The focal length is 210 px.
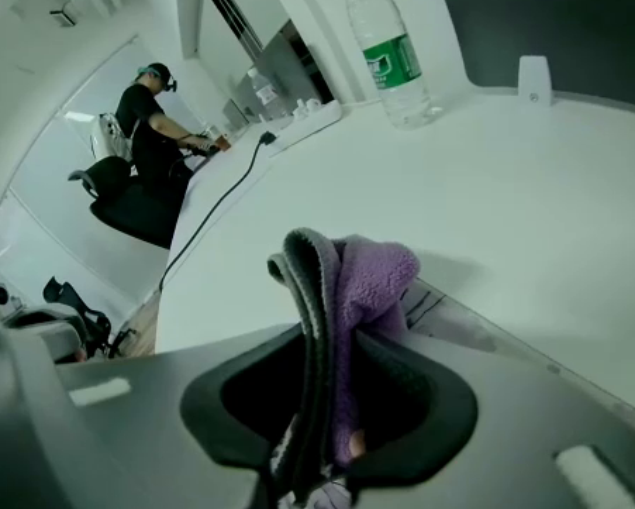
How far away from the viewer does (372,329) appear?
9.5cm

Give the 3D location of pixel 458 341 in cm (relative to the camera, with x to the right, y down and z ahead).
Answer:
(7.7, 5.1, 10.2)

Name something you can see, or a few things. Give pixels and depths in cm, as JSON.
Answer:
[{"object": "purple cloth", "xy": [373, 277], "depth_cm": 9.8}]

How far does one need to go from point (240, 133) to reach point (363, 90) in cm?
118.9

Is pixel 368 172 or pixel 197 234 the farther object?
pixel 197 234

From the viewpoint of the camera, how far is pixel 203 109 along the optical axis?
191.5cm

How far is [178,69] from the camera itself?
155.3 cm

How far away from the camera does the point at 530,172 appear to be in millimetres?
117

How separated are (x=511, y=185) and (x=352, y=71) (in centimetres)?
55.2

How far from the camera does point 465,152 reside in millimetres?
169

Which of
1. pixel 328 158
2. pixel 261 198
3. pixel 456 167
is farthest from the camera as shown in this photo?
pixel 261 198

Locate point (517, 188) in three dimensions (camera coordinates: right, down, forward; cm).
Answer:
(15.7, -4.6, 12.0)

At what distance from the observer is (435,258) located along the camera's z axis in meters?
0.136

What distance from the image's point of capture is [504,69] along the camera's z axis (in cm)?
14.0

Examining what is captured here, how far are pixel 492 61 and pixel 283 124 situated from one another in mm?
663

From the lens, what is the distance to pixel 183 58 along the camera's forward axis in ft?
4.877

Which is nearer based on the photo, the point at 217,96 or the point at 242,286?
the point at 242,286

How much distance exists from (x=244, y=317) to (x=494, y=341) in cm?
20.3
